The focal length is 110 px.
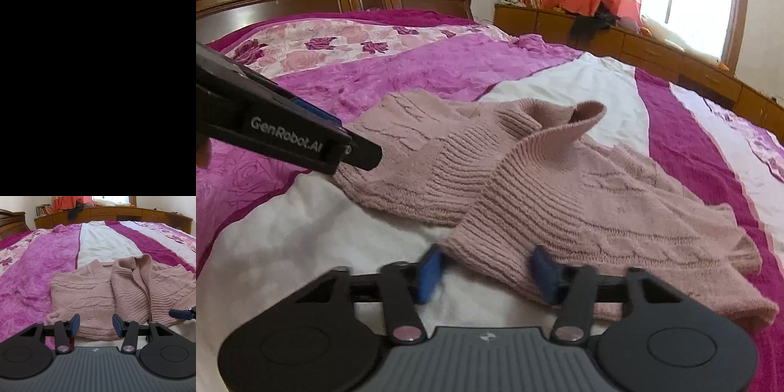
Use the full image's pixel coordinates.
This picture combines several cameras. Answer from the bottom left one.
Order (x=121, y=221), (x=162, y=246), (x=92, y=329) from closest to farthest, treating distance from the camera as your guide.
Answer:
(x=92, y=329)
(x=162, y=246)
(x=121, y=221)

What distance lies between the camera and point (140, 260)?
26.5 cm

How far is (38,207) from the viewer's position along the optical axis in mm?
1621

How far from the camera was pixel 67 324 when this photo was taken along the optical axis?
0.341 ft

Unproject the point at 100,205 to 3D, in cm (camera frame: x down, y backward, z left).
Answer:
(-183.1, -180.3, -5.6)

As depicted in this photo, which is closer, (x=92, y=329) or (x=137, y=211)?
(x=92, y=329)

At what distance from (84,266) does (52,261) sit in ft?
0.57

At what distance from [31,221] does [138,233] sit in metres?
2.10

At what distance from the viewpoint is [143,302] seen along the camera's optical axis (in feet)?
0.68

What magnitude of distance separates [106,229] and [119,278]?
745mm

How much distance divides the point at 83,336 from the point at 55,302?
100 mm

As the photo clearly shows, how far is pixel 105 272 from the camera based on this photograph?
1.098 ft

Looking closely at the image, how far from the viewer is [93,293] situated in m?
0.23

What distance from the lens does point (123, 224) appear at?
1034 millimetres

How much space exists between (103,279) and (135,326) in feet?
0.70

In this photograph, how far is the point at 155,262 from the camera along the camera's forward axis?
35.0 centimetres

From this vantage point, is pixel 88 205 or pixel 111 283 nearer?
pixel 111 283

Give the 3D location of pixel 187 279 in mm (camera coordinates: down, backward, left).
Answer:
(-42, -269, -283)

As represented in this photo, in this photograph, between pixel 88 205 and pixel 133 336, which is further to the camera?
pixel 88 205

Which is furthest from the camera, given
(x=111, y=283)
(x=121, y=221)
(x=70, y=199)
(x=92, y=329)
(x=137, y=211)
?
(x=137, y=211)

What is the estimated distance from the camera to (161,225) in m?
1.05

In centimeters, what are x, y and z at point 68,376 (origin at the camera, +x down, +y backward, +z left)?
(3.9, -4.1, 1.4)

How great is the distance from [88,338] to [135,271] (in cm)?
19.2
